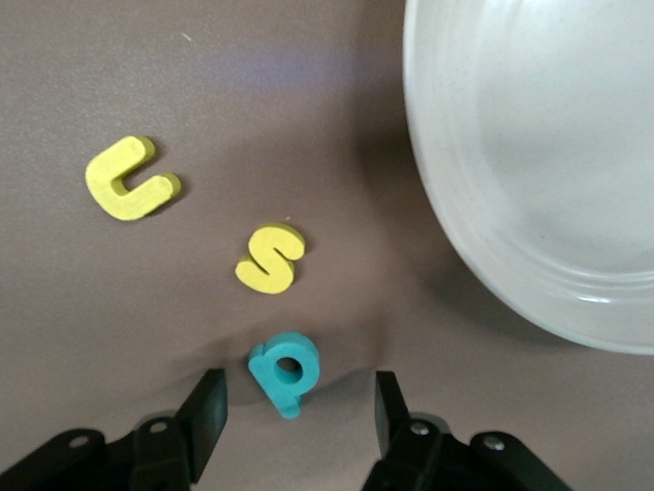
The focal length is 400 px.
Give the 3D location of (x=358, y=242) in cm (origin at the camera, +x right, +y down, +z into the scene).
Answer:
(1.0, -0.2, 14.4)

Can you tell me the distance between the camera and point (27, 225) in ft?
0.44

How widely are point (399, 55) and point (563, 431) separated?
0.17 m

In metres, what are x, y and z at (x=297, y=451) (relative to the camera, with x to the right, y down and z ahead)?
(-0.014, 0.088, 0.168)

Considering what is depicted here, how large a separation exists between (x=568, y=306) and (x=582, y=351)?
3.8 centimetres

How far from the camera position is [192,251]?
5.58 inches

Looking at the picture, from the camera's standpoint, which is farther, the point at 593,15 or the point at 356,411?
the point at 356,411

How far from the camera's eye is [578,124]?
5.33 inches

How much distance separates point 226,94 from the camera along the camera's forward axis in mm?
129

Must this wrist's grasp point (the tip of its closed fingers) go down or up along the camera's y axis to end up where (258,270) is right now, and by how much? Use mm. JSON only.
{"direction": "up", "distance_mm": 52}

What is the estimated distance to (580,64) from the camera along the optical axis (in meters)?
0.13

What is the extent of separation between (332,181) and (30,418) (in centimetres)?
15.1

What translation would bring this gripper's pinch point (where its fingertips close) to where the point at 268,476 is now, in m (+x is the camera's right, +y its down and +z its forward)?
(-0.016, 0.040, 0.007)

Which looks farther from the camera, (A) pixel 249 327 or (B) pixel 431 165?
(A) pixel 249 327

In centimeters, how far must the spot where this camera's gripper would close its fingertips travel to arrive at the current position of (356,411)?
2.4

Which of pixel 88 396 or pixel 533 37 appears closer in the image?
pixel 533 37

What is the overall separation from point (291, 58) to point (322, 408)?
0.13 meters

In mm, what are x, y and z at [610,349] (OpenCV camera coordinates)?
(94, 34, 131)

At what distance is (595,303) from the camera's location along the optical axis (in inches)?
5.72

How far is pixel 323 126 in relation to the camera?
0.436 ft

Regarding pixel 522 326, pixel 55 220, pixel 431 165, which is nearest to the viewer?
pixel 431 165

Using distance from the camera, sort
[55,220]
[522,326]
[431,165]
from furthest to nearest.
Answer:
[522,326] > [55,220] > [431,165]

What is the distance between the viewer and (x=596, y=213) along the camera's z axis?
14.4cm

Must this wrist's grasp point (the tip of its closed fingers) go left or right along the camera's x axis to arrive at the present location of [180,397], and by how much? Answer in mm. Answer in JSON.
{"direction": "left", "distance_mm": 49}

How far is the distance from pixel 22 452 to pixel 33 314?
63 mm

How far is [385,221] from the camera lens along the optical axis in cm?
14.3

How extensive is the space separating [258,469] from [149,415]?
52mm
